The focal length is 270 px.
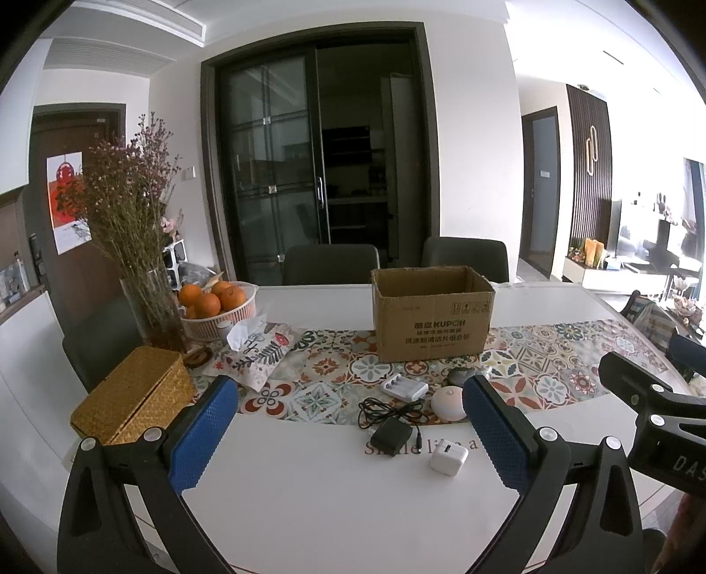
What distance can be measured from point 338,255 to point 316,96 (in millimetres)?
1249

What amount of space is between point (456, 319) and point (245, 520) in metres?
0.488

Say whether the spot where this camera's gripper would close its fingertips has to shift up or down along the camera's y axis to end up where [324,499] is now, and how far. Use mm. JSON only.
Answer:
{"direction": "down", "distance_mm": 230}

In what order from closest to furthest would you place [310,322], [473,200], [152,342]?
1. [152,342]
2. [310,322]
3. [473,200]

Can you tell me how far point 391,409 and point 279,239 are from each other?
67.36 inches

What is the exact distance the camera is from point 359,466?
0.335 m

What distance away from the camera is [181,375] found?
0.435 m

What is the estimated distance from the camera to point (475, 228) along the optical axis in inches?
62.57

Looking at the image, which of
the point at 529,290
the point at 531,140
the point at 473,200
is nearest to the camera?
the point at 529,290

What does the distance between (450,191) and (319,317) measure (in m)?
1.261

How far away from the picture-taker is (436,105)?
49.94 inches

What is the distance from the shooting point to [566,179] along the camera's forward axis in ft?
6.584

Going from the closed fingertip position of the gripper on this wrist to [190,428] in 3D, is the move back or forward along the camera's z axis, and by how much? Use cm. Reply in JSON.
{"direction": "back", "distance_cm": 5.9}

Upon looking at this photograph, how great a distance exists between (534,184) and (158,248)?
4.270m

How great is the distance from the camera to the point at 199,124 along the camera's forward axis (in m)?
1.417

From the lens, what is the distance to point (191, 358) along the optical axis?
0.545 metres

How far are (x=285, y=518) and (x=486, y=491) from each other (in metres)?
0.270

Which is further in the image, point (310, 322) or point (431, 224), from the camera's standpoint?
point (431, 224)

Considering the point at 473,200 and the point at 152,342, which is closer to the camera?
the point at 152,342

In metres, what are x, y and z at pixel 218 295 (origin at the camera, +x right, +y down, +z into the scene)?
(-0.351, -0.012, 0.666)

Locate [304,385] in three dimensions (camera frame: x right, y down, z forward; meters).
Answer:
(-0.087, 0.164, 0.502)

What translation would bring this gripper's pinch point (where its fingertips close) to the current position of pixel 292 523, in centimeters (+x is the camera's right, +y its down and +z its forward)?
(-7.3, 25.0, 12.3)

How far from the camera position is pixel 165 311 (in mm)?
515

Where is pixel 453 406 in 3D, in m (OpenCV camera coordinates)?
(0.165, 0.169, 0.385)

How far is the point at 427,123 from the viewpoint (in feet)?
4.476

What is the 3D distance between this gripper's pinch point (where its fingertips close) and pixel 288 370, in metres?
0.446
